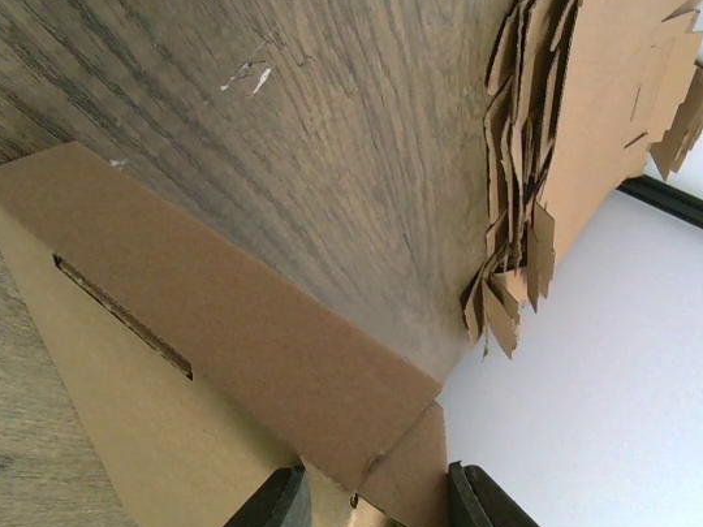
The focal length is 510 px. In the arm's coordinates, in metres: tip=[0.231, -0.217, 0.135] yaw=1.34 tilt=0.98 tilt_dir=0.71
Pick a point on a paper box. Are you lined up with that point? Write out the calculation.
Paper box: at (208, 375)
Spot straight below the gripper: (378, 494)
Gap right in the picture ≈ -0.005 m
Gap up in the picture ≈ 0.009 m
Picture right, in the arm's axes = (cos(yaw), sin(yaw)) = (cos(1.34), sin(1.34)) = (0.229, 0.973)
Picture up, in the arm's axes = (-sin(yaw), cos(yaw)) = (-0.973, 0.229)
Move = gap right × picture right + gap up × picture up = -0.005 × (0.229, 0.973) + 0.009 × (-0.973, 0.229) = (-0.010, -0.003) m
Goal = tip + move = (0.231, -0.217) + (-0.010, -0.003) = (0.221, -0.220) m
Distance to move = √((-0.010)² + (-0.003)²) = 0.010 m
Lined up (within 0.02 m)? 0.010 < 0.02, so yes
